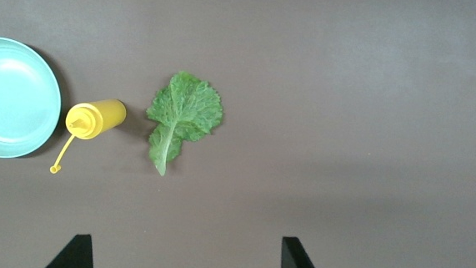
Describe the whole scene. A light turquoise dish, partly cut off by the left edge, sits on a plain grey-brown surface beside a yellow squeeze bottle and a green leaf. The right side of the surface is empty. Two dark gripper fingers show at the bottom edge.
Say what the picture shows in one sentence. The picture shows a turquoise dish, a yellow squeeze bottle and a green leaf on a grey-brown surface, with two dark gripper fingers at the bottom.
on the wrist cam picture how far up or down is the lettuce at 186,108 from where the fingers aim Up: 1.8 inches.
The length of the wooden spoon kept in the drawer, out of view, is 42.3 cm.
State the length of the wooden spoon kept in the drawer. The wooden spoon is 42.3 cm long.
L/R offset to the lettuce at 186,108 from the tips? Left: 1.1 inches.
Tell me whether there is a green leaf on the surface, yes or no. Yes, there is a green leaf on the surface.
